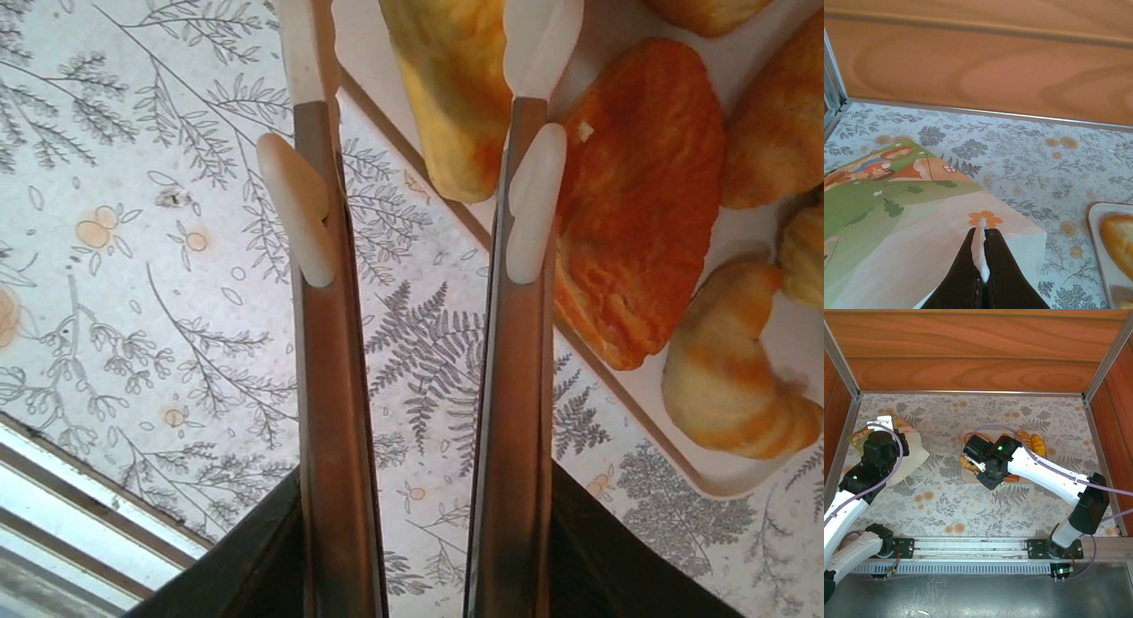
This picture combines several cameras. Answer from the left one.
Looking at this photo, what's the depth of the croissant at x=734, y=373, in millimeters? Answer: It's 241 millimeters away.
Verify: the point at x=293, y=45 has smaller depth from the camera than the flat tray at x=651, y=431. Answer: Yes.
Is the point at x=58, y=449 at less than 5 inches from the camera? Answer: No.
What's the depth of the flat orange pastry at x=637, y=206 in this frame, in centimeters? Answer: Close to 20.0 centimeters.
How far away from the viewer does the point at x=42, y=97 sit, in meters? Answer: Around 0.194 meters.
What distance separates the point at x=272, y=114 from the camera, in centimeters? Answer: The point at x=272, y=114 sits about 20.8 centimeters away.
